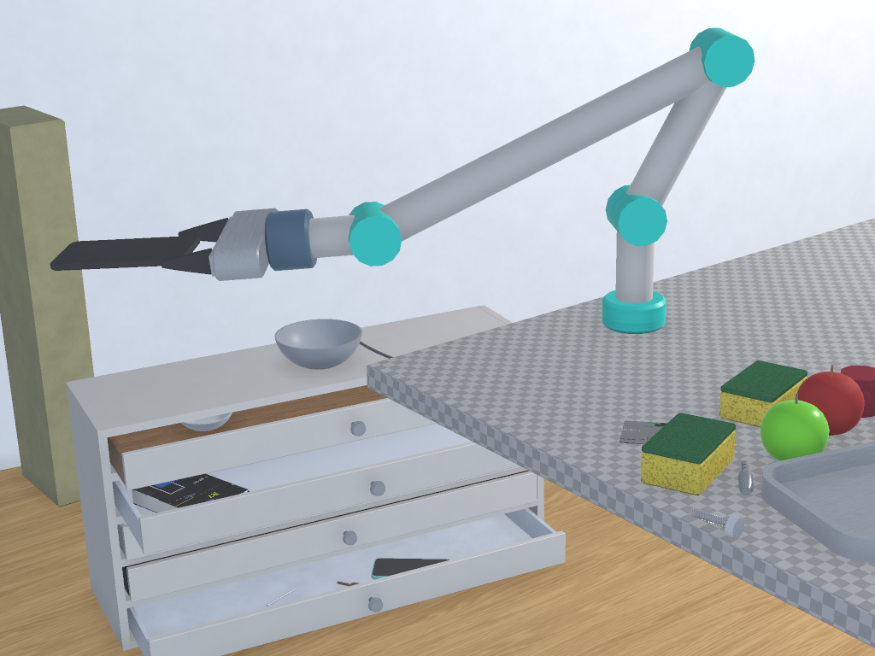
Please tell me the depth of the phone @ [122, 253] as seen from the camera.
~1.65m

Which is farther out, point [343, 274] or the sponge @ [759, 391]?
point [343, 274]

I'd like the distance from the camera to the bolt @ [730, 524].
~1.24m

